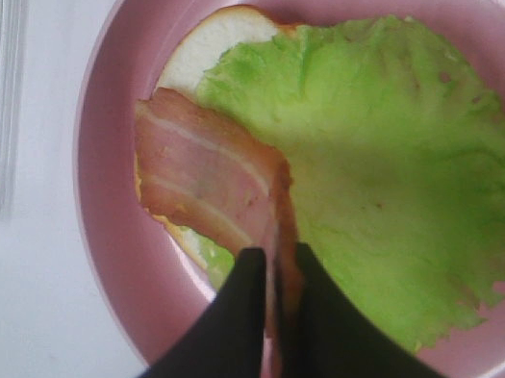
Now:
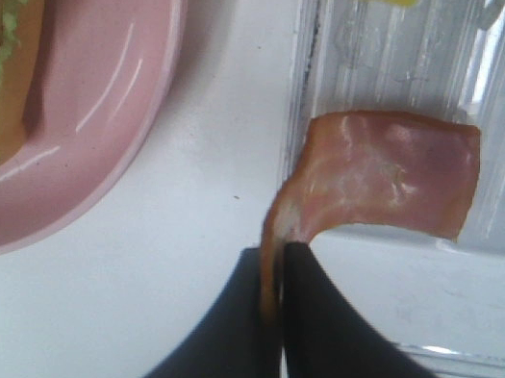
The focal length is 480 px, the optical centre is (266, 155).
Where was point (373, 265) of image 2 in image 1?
out of view
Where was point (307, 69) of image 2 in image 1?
out of view
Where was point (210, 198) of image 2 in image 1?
out of view
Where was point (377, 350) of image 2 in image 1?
on the gripper
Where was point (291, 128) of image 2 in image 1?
out of view
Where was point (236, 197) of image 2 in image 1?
out of view
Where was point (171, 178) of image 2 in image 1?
out of view
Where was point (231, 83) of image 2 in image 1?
out of view
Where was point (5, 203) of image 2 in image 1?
out of view
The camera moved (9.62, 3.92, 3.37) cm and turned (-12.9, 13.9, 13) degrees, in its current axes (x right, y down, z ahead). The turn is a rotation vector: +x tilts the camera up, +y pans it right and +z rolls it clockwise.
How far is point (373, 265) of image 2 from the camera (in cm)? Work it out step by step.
Match in image 1: out of view, so can't triangulate
Depth ≈ 17.7 cm
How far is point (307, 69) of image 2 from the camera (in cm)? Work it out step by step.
Match in image 1: out of view, so can't triangulate
Depth ≈ 15.4 cm
